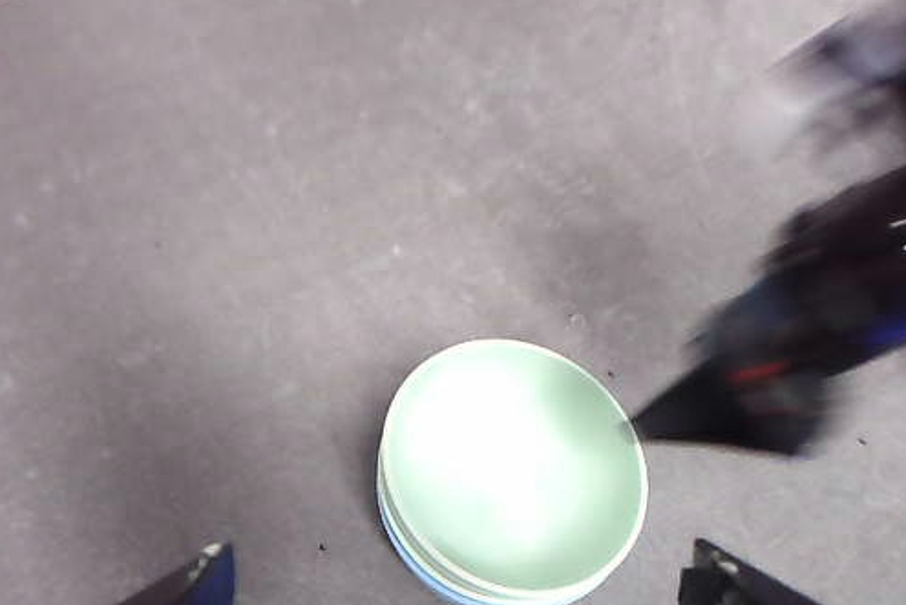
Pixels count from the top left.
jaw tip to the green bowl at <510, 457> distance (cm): 36.5
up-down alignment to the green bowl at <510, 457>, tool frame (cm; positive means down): 13.3
